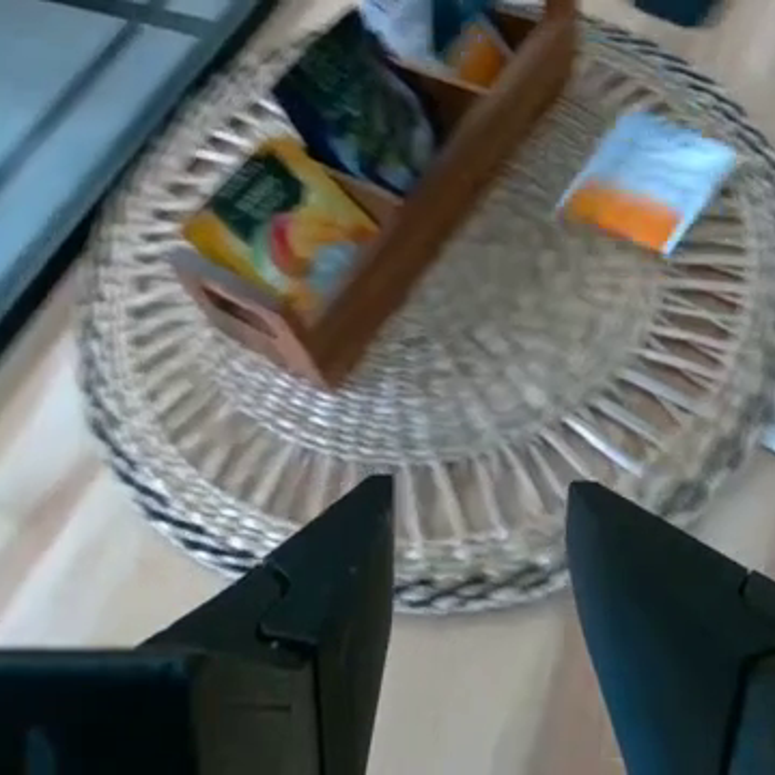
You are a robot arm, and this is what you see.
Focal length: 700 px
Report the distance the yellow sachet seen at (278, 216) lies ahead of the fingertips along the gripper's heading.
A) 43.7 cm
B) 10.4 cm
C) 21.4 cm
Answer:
C
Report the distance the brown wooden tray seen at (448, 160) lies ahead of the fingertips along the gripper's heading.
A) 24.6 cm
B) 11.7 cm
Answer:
A
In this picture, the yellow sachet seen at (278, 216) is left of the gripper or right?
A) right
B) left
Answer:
B
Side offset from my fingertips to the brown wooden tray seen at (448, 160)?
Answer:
left by 0.3 cm
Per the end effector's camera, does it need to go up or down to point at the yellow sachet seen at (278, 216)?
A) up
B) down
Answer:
A
